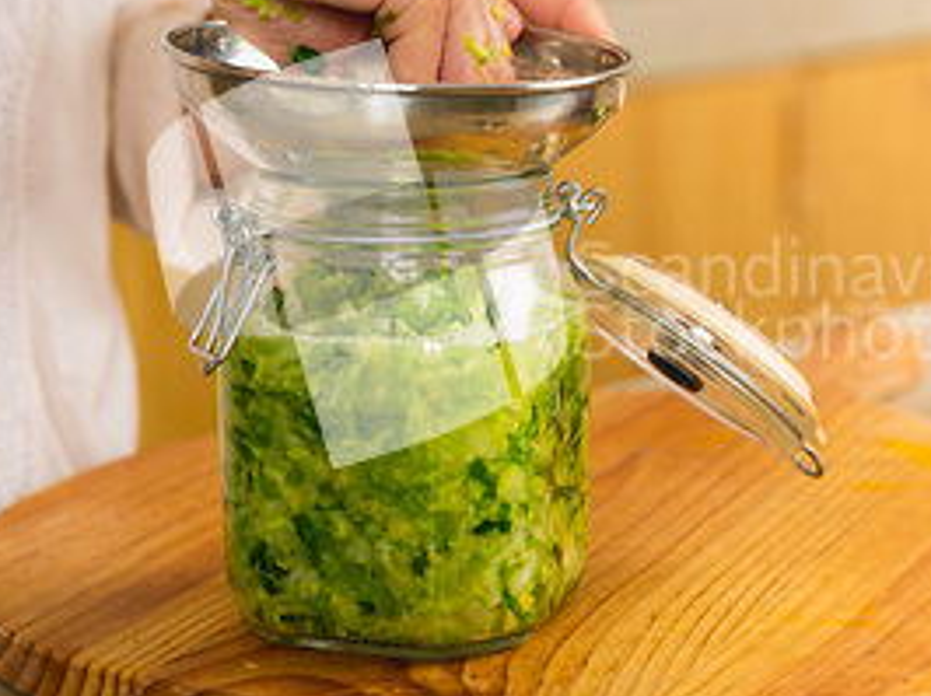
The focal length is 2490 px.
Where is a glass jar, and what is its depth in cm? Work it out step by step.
Position in the image: (407, 421)
Edges: (397, 655), (421, 187)
Size in the image = √((421 - 397)² + (655 - 187)²) = 469 px
Actual size ≈ 13.5 cm
Depth = focal length × actual size / size in the image = 2490 × 13.5 / 469 = 71.7 cm
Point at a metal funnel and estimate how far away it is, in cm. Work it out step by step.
Position in the image: (397, 117)
Edges: (187, 103), (610, 113)
Size in the image = √((610 - 187)² + (113 - 103)²) = 423 px
Actual size ≈ 11.9 cm
Depth = focal length × actual size / size in the image = 2490 × 11.9 / 423 = 70.0 cm
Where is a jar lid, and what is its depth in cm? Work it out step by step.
Position in the image: (694, 344)
Edges: (561, 194), (820, 456)
Size in the image = √((820 - 561)² + (456 - 194)²) = 368 px
Actual size ≈ 11.1 cm
Depth = focal length × actual size / size in the image = 2490 × 11.1 / 368 = 75.1 cm
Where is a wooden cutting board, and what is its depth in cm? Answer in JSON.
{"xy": [656, 624], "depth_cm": 76.5}
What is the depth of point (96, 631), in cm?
76.4
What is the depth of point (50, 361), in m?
0.994
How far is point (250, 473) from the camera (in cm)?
72.9
